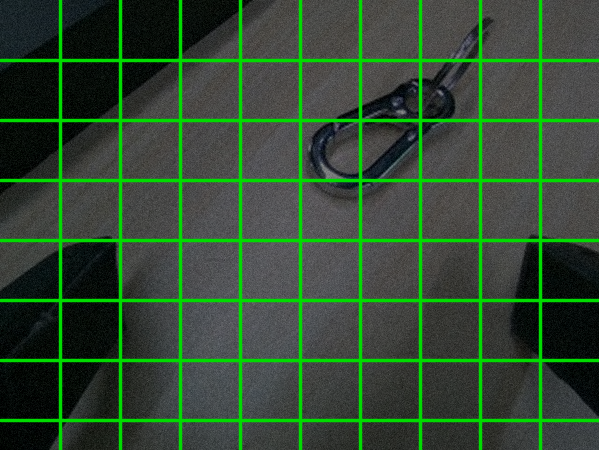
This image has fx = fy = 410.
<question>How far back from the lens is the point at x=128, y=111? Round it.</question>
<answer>0.12 m from the camera.</answer>
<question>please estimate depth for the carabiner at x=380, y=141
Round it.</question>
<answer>About 0.12 m from the camera.</answer>
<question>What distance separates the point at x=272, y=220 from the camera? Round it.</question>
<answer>0.11 m, roughly.</answer>
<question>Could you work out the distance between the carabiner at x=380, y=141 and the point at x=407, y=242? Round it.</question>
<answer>Just about 0.03 m.</answer>
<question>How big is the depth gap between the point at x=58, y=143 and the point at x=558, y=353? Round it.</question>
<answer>Looks like 0.04 m.</answer>
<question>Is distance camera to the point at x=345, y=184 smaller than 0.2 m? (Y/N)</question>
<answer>Y</answer>
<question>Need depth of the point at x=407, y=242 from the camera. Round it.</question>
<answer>That's 0.11 m.</answer>
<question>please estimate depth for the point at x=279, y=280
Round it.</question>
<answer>Somewhere near 0.10 m.</answer>
